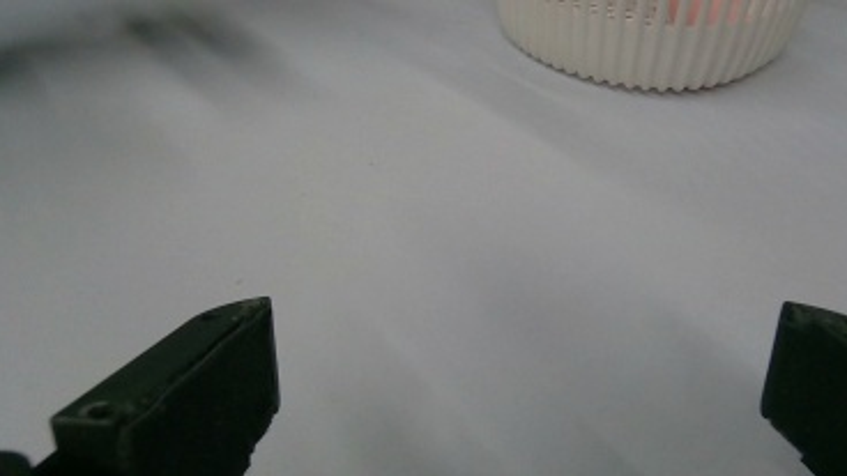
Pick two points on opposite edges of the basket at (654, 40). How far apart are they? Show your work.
Real span ≈ 12.0 cm
Edge pixels: (516, 45), (783, 45)
Span in pixels = 783 - 516 = 267 px
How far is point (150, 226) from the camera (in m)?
0.200
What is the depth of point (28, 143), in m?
0.250
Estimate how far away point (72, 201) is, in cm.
21.6
